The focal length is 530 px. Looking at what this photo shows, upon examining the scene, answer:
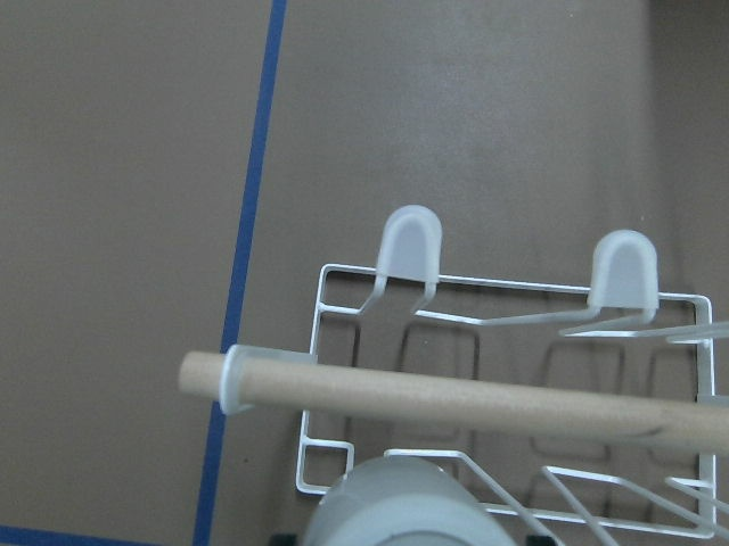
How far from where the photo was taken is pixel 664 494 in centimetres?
29.6

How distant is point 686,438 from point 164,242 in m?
0.302

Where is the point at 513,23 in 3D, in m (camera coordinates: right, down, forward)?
(0.100, -0.169, 0.358)

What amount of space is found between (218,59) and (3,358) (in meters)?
0.241

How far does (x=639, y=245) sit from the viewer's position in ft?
0.544

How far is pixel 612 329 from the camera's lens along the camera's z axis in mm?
315

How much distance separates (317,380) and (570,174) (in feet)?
0.829

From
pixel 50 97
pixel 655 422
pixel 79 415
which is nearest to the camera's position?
pixel 655 422

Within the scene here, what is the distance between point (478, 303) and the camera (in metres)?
0.321

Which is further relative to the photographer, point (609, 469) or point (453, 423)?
point (609, 469)

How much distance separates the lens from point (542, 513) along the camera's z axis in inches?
11.62

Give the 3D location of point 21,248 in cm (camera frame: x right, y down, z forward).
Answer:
(-22.7, -1.5, 34.6)

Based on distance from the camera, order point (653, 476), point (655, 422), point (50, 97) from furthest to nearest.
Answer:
1. point (50, 97)
2. point (653, 476)
3. point (655, 422)

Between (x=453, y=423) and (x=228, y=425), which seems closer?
(x=453, y=423)

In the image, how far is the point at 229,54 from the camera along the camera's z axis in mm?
365

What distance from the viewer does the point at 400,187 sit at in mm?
340

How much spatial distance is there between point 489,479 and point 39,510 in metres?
0.268

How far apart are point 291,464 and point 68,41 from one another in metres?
0.331

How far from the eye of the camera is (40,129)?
362 millimetres

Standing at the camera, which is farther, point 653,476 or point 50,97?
point 50,97

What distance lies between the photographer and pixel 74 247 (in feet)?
1.131

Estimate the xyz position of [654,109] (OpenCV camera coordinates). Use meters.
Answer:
(0.187, -0.105, 0.341)

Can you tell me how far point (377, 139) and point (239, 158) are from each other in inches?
3.64
